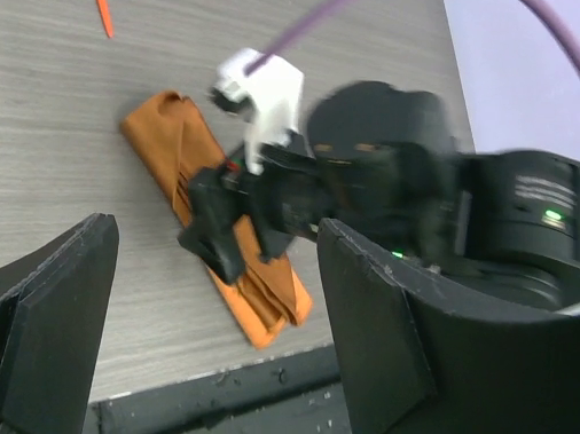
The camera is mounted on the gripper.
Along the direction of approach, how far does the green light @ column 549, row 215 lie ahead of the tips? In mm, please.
Approximately 42 millimeters

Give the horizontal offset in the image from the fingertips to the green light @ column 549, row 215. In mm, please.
165 millimeters right

